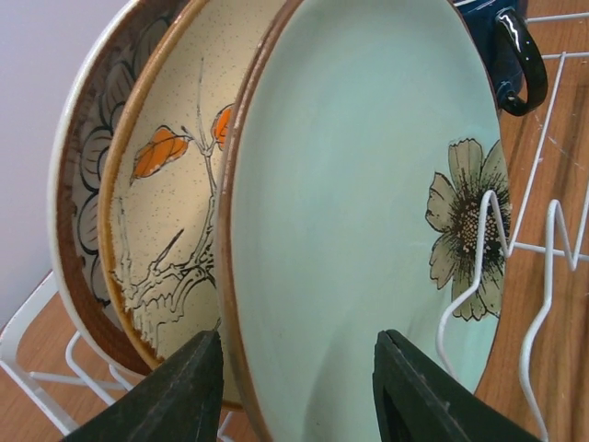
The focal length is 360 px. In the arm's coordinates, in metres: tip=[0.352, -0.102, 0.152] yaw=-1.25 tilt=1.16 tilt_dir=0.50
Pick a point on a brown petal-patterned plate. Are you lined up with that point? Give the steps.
Brown petal-patterned plate: pixel (78, 193)
Spot straight below the gripper: (324, 378)
Offset right in the image ≈ -0.063 m
Offset up in the image ≈ 0.048 m
Image right, in the arm's axes = (cos(yaw), sin(yaw)) = (cos(-1.25), sin(-1.25)) = (0.315, -0.949)
Image up, in the arm's axes = (-sin(yaw), cos(yaw)) = (0.949, 0.315)
Move = offset right × image right + offset up × image up = -0.063 × (0.315, -0.949) + 0.048 × (0.949, 0.315) = (0.026, 0.075) m
Goal = tip + move = (0.352, -0.102) + (0.026, 0.075) = (0.378, -0.027) m
Distance to move = √(0.026² + 0.075²) = 0.079 m
Lined up (within 0.02 m)? 0.079 ≥ 0.02, so no
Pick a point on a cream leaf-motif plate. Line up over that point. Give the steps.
Cream leaf-motif plate: pixel (176, 193)
Spot straight below the gripper: (324, 378)
Offset right in the image ≈ -0.043 m
Offset up in the image ≈ 0.061 m
Image right, in the arm's axes = (cos(yaw), sin(yaw)) = (cos(-1.25), sin(-1.25)) = (0.315, -0.949)
Image up, in the arm's axes = (-sin(yaw), cos(yaw)) = (0.949, 0.315)
Move = offset right × image right + offset up × image up = -0.043 × (0.315, -0.949) + 0.061 × (0.949, 0.315) = (0.044, 0.060) m
Goal = tip + move = (0.352, -0.102) + (0.044, 0.060) = (0.396, -0.042) m
Distance to move = √(0.044² + 0.060²) = 0.074 m
Lined up to begin with (within 0.02 m)? 0.074 ≥ 0.02, so no
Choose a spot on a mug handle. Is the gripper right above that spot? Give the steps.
Mug handle: pixel (536, 74)
Spot straight below the gripper: (324, 378)
Offset right in the image ≈ 0.136 m
Offset up in the image ≈ 0.187 m
Image right, in the arm's axes = (cos(yaw), sin(yaw)) = (cos(-1.25), sin(-1.25)) = (0.315, -0.949)
Image up, in the arm's axes = (-sin(yaw), cos(yaw)) = (0.949, 0.315)
Move = offset right × image right + offset up × image up = 0.136 × (0.315, -0.949) + 0.187 × (0.949, 0.315) = (0.220, -0.070) m
Goal = tip + move = (0.352, -0.102) + (0.220, -0.070) = (0.572, -0.172) m
Distance to move = √(0.220² + (-0.070)²) = 0.231 m
Lined up (within 0.02 m)? 0.231 ≥ 0.02, so no
